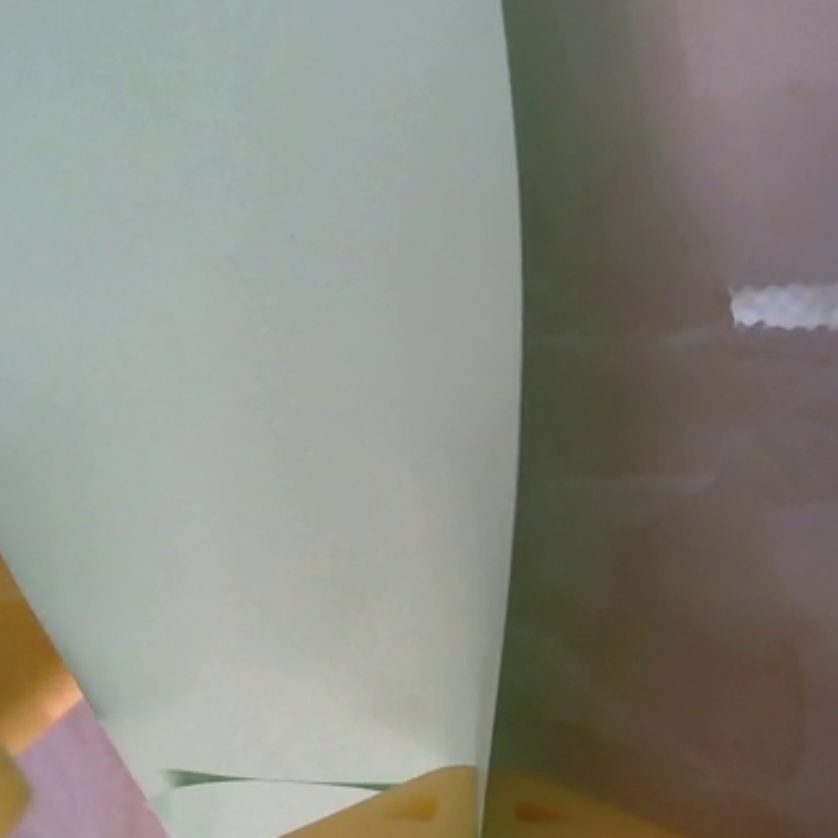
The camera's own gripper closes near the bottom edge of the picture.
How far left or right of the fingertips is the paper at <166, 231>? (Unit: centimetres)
left 3.0
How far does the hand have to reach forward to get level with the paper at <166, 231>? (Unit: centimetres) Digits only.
1.5
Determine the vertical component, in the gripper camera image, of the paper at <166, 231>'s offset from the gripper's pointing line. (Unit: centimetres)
up 6.0
